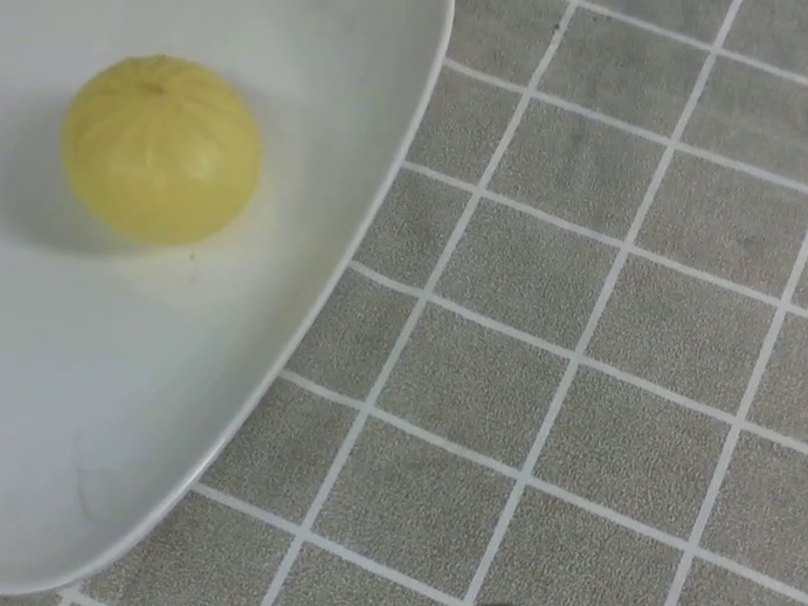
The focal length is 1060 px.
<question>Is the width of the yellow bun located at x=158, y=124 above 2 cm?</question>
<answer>Yes</answer>
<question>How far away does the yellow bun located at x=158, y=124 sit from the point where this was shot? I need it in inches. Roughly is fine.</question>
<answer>Estimated at 11 in.</answer>
